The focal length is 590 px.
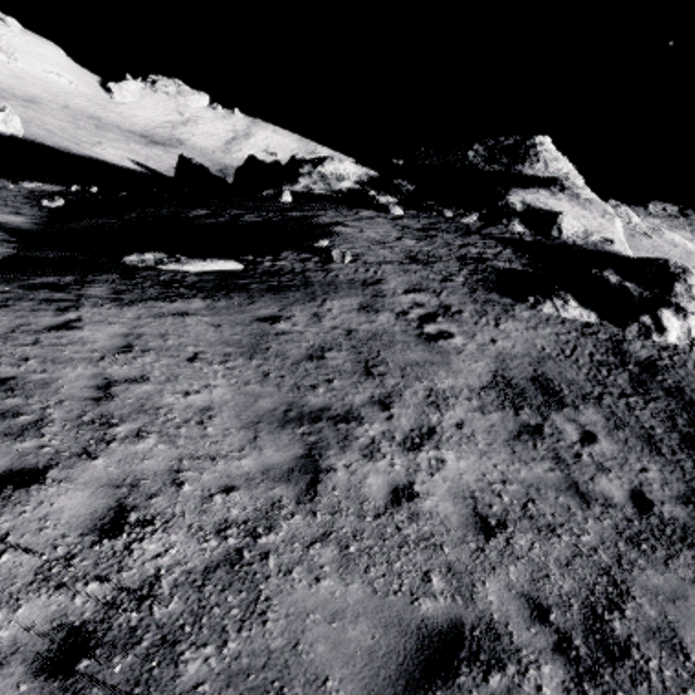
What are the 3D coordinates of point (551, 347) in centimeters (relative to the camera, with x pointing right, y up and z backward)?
(543, 6, -1553)

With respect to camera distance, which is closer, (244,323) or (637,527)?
(637,527)

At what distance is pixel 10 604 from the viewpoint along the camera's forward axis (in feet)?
15.2

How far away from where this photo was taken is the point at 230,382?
914cm

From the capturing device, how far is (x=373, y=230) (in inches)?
966

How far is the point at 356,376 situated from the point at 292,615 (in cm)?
568

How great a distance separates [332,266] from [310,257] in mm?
922

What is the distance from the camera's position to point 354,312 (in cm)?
1416

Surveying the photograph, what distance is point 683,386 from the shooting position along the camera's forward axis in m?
15.1

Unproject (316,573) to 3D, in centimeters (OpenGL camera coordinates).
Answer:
(-28, -204, -571)

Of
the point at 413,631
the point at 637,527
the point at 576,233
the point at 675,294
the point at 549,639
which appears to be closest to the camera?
the point at 413,631

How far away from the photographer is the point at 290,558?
5.81m

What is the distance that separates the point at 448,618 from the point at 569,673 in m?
1.09

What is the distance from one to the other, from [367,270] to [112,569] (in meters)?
14.0

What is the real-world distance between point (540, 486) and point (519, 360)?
5.82 metres

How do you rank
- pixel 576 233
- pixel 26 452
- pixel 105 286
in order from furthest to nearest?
1. pixel 576 233
2. pixel 105 286
3. pixel 26 452

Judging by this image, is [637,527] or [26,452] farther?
[637,527]

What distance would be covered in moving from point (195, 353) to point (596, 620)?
22.2 feet

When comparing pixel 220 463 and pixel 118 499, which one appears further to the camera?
pixel 220 463

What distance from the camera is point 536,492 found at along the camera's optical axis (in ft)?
27.5

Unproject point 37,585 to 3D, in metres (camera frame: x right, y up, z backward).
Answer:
(-2.38, -1.80, -4.85)

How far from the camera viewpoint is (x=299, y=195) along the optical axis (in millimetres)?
32204

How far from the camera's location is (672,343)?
18481 millimetres
